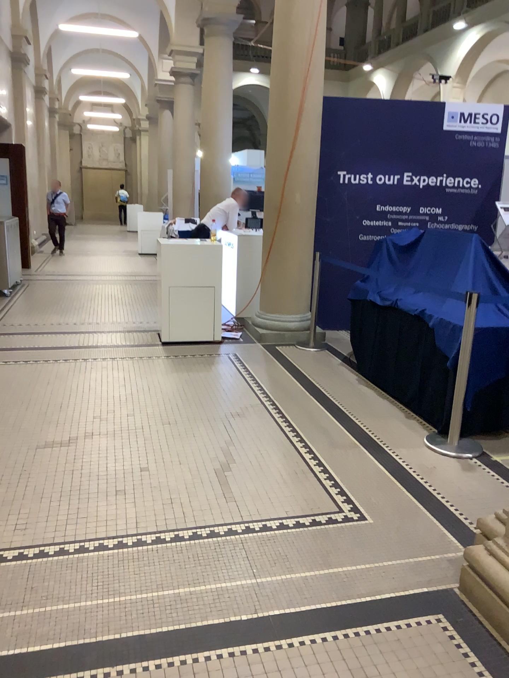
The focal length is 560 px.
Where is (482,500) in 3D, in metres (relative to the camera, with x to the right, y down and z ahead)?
(1.13, 0.84, 2.79)

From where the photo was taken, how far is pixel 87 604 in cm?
202

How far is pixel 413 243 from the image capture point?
4461mm

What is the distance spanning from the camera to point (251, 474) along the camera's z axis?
300cm

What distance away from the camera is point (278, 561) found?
2.29 metres

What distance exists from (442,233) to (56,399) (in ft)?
10.0

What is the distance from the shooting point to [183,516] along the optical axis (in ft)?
8.47

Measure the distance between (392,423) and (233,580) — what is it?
6.14 ft

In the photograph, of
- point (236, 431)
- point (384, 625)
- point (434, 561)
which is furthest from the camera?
point (236, 431)

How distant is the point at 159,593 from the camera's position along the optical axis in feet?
6.82

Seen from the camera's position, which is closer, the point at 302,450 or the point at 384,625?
the point at 384,625

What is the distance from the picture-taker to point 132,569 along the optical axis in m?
2.21

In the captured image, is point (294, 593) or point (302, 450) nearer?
point (294, 593)

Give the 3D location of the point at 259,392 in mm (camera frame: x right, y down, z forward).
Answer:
(47, 451, 4207)

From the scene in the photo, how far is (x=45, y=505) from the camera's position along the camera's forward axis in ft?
8.64

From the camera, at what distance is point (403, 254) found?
14.9 feet

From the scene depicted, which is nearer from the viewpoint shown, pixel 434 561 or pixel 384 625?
pixel 384 625

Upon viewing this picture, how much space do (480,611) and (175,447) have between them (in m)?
1.81

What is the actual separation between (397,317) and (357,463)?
57.5 inches

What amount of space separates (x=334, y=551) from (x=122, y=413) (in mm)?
1846

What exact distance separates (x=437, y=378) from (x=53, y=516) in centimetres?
246

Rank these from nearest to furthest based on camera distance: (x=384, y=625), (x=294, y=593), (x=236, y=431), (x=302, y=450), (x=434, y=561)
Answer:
1. (x=384, y=625)
2. (x=294, y=593)
3. (x=434, y=561)
4. (x=302, y=450)
5. (x=236, y=431)

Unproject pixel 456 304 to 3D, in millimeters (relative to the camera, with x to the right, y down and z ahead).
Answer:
(1293, -172, 3605)
